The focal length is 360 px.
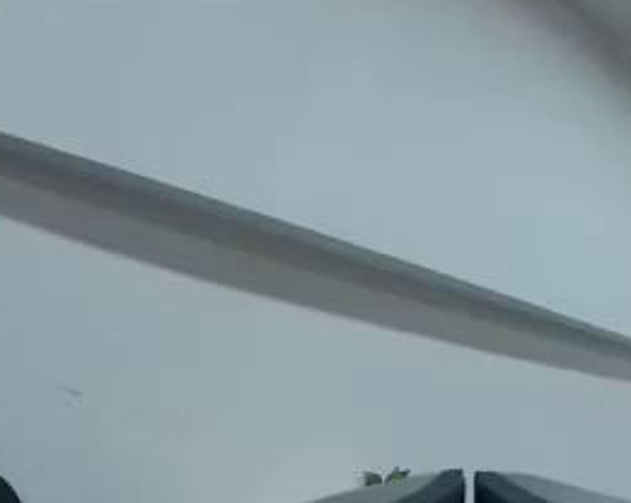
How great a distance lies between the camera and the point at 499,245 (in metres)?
1.00

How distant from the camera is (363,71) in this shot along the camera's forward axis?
3.474 ft

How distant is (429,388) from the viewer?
3.370ft

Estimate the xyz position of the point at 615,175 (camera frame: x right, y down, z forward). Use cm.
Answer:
(126.3, -38.5, 122.1)

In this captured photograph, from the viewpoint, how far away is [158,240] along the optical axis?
40.06 inches

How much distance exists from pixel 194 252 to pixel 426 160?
2.239ft

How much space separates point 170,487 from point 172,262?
564 mm

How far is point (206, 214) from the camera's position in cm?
102.3

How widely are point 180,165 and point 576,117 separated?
1470 mm

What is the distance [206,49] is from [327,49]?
0.33 meters

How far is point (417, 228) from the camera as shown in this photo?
3.165 ft

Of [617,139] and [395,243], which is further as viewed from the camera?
[617,139]

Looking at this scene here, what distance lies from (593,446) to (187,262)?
162.0cm

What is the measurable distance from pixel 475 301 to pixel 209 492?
0.97m

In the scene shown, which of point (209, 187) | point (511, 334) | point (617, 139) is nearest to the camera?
point (209, 187)

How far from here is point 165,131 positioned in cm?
91.2

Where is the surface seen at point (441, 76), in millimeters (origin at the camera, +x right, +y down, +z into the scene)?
(375, -595, 1121)

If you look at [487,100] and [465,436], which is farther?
[487,100]

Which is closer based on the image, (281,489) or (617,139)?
(281,489)

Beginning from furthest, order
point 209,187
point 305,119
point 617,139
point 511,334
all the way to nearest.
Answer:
point 617,139 → point 511,334 → point 305,119 → point 209,187

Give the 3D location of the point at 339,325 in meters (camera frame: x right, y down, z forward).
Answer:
(0.062, 0.206, 1.035)

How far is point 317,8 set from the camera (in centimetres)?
108.8

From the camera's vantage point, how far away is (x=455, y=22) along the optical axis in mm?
1204
